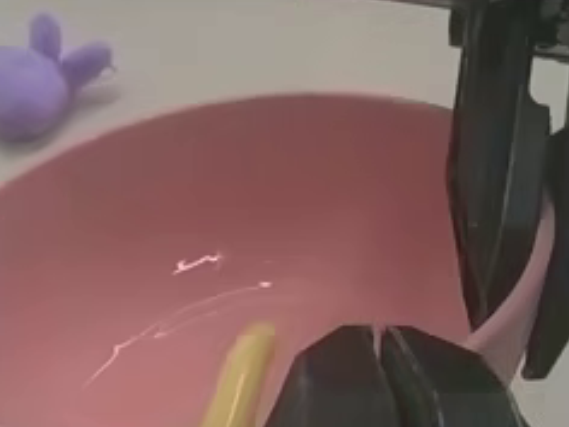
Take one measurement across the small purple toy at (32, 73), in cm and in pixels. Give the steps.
Actual span ≈ 5.3 cm
Opposite edges: (6, 47), (69, 110)
Span in pixels = √((69 - 6)² + (110 - 47)²) = 89 px
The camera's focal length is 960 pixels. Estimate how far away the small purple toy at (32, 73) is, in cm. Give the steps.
Distance = focal length × actual span / span in pixels = 960 × 5.3 / 89 = 57.2 cm
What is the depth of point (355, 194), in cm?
23.1
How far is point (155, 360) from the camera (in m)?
0.225
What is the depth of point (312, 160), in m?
0.233
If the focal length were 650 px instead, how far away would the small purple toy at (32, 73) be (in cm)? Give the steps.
Distance = focal length × actual span / span in pixels = 650 × 5.3 / 89 = 38.7 cm
